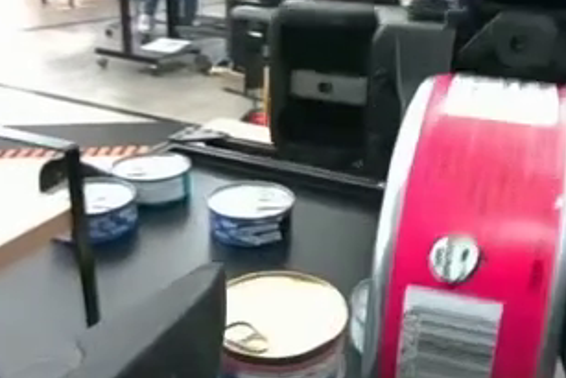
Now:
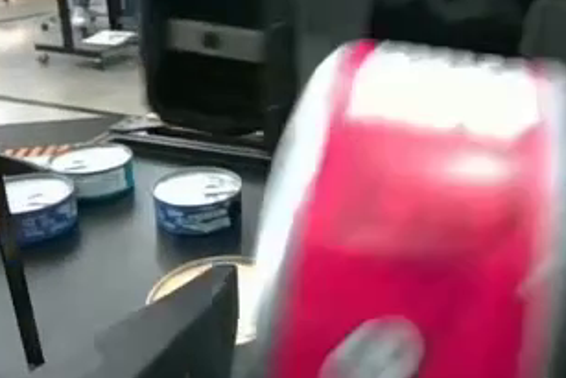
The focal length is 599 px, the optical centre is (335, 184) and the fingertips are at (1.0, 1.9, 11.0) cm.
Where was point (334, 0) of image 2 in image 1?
[422, 52]
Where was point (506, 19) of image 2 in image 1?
[561, 64]
